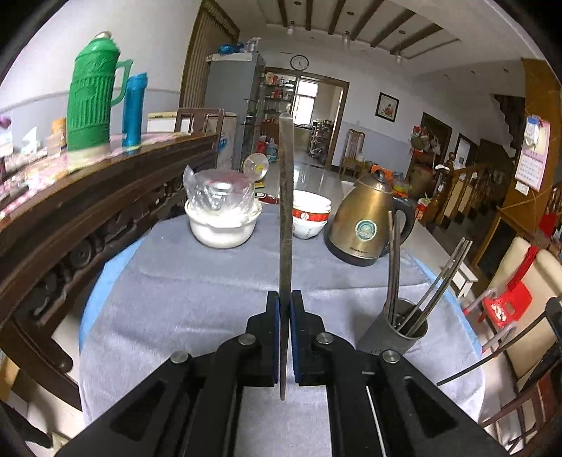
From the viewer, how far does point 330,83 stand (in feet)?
11.63

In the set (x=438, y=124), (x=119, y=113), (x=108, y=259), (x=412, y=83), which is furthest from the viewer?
(x=438, y=124)

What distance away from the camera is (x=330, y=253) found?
55.8cm

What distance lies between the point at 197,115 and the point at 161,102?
2.463 feet

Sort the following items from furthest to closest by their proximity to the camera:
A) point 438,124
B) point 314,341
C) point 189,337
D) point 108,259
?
point 438,124
point 108,259
point 189,337
point 314,341

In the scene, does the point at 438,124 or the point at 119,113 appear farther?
the point at 438,124

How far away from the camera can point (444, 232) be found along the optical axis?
233.4cm

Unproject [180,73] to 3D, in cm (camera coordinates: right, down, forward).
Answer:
(-109.0, -182.9, 163.6)

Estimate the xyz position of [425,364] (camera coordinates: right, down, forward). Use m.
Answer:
(0.275, 0.232, 0.290)

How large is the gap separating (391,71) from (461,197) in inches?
122.18

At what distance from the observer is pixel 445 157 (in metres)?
3.90

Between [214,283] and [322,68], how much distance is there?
4785 mm

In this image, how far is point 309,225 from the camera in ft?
1.78

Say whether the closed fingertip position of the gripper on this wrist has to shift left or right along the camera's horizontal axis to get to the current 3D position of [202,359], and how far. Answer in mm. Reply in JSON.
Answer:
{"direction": "left", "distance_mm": 31}

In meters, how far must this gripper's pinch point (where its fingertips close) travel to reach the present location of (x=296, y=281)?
0.32

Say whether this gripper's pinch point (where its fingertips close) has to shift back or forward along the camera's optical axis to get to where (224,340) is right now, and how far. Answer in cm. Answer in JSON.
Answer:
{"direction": "forward", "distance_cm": 16.8}

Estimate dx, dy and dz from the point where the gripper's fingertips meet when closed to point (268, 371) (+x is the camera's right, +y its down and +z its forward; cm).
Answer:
(-0.4, 1.3, -6.2)

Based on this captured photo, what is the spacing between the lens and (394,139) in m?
3.94

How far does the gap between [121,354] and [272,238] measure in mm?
447

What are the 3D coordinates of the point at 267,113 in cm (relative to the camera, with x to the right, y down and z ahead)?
(-27.6, -273.5, 401.7)

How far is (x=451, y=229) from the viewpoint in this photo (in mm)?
2349

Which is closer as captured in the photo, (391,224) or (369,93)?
(391,224)

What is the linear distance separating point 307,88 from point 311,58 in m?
0.74

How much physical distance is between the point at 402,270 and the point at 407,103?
4945mm

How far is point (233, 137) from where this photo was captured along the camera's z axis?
2.36 m

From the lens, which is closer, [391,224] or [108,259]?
[391,224]

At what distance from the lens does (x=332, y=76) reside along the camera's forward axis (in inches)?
134.25
